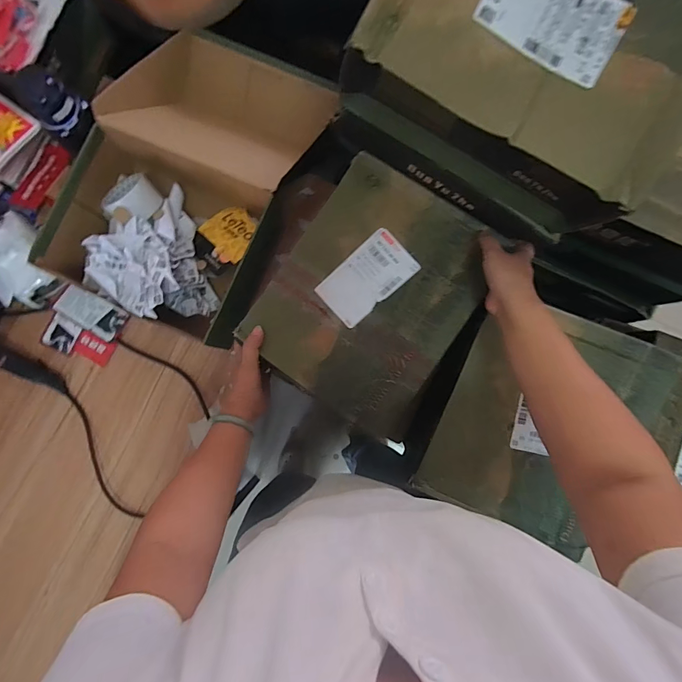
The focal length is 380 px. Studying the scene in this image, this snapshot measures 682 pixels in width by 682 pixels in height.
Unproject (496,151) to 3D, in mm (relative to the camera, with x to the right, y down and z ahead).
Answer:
(167, -204, 418)

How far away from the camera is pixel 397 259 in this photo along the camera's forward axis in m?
0.529

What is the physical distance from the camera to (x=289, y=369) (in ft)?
1.689

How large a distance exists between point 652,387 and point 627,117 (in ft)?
1.109

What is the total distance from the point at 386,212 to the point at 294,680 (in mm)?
494

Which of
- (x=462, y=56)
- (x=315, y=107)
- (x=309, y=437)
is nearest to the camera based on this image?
(x=462, y=56)

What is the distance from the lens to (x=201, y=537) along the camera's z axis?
0.387 metres

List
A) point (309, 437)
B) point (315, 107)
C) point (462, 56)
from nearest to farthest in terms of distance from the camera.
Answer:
point (462, 56), point (315, 107), point (309, 437)

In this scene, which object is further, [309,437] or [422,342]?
[309,437]

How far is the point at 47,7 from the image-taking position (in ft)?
1.935

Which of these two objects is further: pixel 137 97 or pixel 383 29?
pixel 137 97

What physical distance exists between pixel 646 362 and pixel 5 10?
1.061m

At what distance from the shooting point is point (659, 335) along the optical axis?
0.649 metres

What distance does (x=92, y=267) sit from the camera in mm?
570

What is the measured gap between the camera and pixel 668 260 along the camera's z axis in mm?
583

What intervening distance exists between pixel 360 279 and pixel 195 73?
21.23 inches

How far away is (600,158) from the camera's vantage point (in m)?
0.366

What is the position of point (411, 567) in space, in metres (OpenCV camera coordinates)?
(0.043, 0.141, 0.240)

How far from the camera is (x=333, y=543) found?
26.3 centimetres

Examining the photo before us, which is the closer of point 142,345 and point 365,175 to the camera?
point 365,175

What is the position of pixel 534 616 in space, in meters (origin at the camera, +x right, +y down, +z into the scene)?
(0.103, 0.149, 0.212)

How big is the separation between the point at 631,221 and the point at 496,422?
322mm

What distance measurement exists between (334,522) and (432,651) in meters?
0.116
